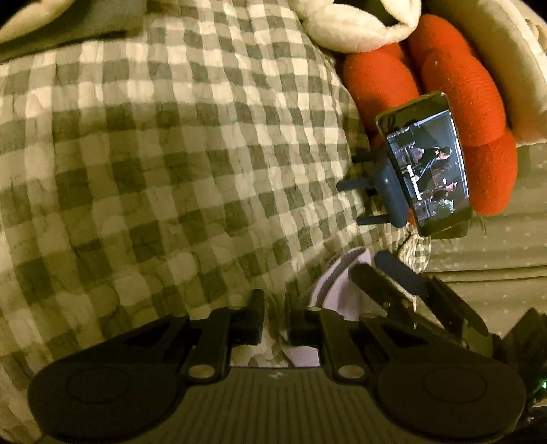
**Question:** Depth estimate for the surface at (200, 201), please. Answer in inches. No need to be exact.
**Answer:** About 6in.

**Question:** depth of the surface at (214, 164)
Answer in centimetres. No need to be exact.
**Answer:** It's roughly 15cm from the lens.

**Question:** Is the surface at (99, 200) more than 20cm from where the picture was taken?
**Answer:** No.

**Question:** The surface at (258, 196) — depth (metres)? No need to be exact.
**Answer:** Looks like 0.17m.

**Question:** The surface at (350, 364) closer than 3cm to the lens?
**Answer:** No.

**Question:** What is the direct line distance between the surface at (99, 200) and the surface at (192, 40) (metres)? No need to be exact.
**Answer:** 0.14m

